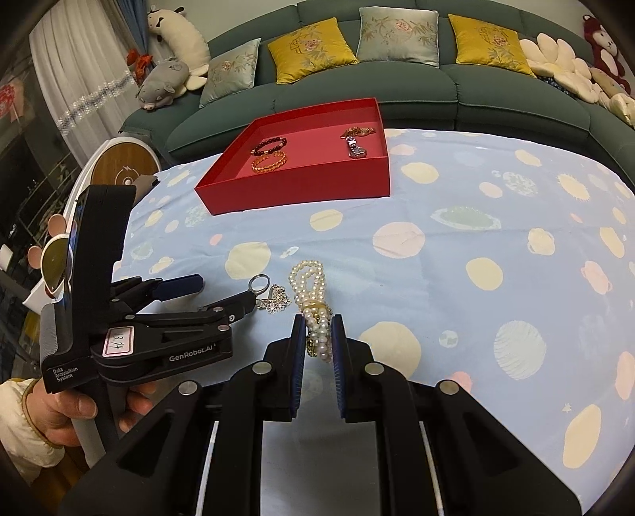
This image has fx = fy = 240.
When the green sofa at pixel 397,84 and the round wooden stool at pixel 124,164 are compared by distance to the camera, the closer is the green sofa.
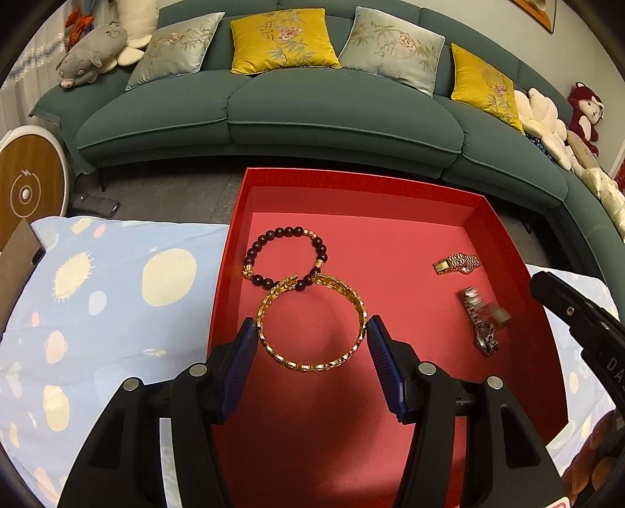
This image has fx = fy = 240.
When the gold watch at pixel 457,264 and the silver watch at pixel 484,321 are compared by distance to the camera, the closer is the silver watch.
